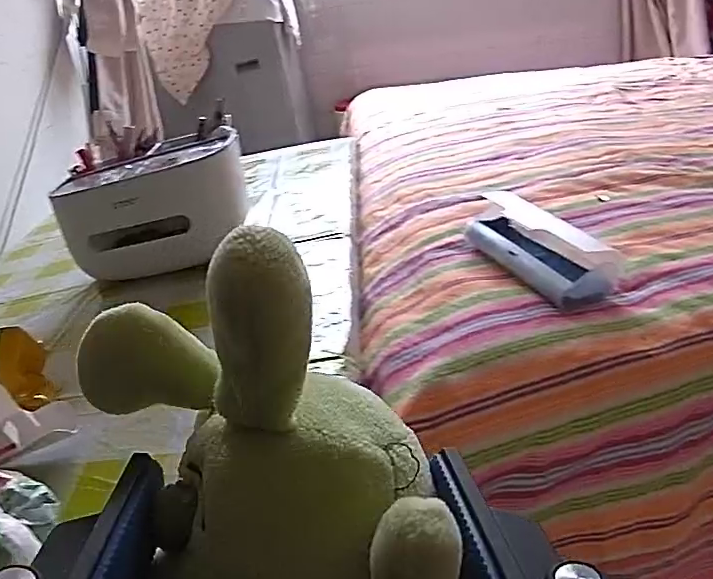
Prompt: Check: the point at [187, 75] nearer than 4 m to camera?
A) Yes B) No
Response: A) Yes

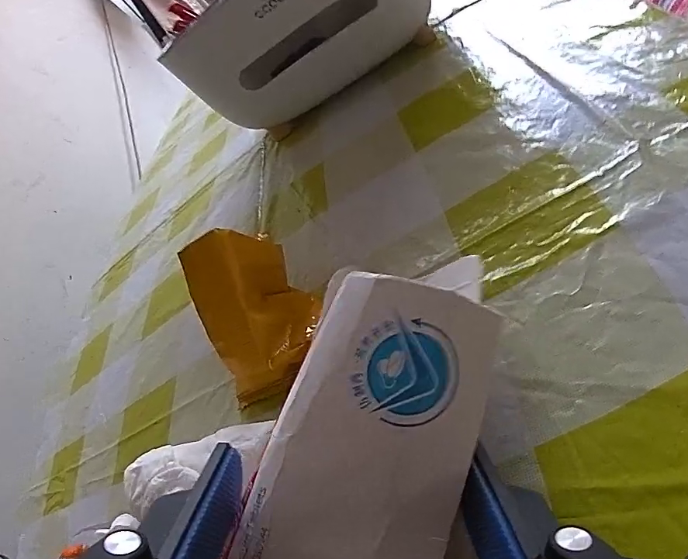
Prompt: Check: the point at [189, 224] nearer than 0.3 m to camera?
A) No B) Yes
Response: A) No

